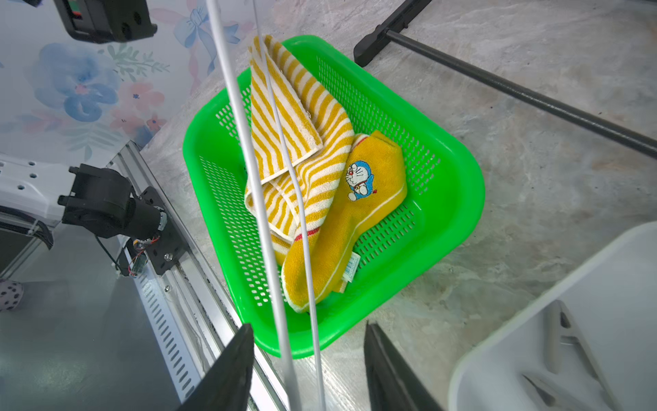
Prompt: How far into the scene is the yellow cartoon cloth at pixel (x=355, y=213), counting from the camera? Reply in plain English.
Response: It's about 11.7 in away.

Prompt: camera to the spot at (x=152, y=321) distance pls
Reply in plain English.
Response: About 14.8 in from the camera.

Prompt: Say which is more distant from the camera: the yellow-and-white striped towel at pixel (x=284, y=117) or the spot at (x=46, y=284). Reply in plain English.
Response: Farther: the spot at (x=46, y=284)

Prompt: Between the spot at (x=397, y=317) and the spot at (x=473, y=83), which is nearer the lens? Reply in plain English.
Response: the spot at (x=397, y=317)

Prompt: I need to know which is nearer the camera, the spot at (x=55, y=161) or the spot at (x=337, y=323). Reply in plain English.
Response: The spot at (x=337, y=323) sits closer.

